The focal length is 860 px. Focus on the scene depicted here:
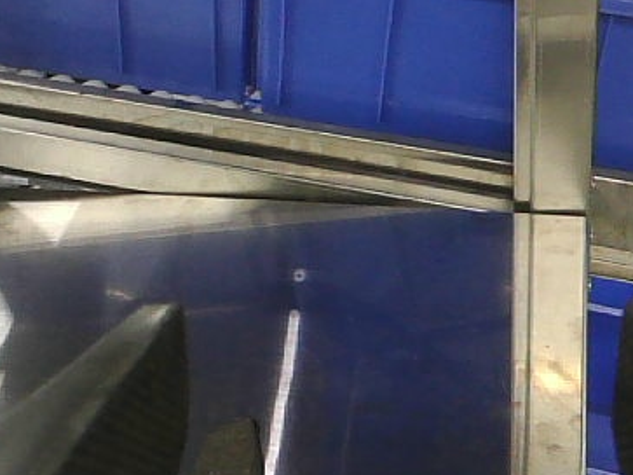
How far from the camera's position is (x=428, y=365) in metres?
0.55

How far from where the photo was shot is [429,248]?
26.97 inches

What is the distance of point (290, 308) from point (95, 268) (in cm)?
16.7

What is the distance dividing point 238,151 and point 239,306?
225mm

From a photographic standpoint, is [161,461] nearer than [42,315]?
Yes

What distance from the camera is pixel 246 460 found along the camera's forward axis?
17.62 inches

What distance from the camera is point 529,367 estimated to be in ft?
1.75

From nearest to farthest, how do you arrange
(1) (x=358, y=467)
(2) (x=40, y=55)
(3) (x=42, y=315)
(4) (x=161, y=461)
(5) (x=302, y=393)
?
(4) (x=161, y=461) → (1) (x=358, y=467) → (5) (x=302, y=393) → (3) (x=42, y=315) → (2) (x=40, y=55)

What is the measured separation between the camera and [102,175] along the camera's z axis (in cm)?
82.0

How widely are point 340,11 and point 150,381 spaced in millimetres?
709

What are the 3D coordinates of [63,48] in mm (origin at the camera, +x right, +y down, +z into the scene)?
(-263, -199, 923)

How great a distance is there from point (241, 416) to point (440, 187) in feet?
1.14

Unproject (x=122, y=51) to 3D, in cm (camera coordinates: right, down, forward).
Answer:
(-19.9, -19.3, 90.4)

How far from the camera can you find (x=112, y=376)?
0.323 ft

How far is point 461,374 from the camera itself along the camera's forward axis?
542mm

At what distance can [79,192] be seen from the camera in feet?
2.69

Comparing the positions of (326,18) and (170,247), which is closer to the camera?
(170,247)

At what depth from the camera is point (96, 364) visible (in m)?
0.10

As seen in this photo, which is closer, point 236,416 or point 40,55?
point 236,416

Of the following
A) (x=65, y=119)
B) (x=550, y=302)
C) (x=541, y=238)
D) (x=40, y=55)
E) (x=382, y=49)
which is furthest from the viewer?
(x=40, y=55)

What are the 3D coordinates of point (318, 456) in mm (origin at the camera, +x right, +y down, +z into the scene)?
(2, 119, 493)

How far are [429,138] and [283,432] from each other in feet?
1.25

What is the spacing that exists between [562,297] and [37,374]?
348mm
